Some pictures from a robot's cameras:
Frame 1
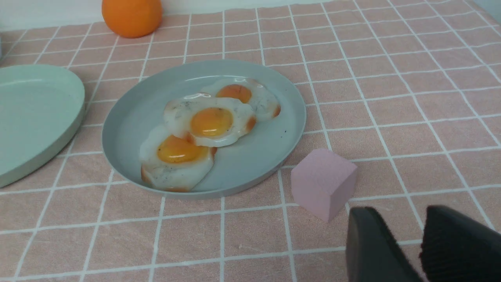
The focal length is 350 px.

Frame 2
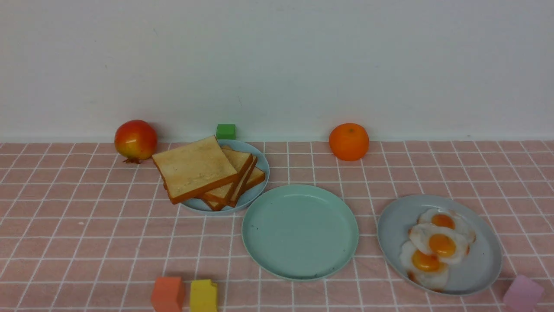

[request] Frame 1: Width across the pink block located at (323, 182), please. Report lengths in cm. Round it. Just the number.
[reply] 5
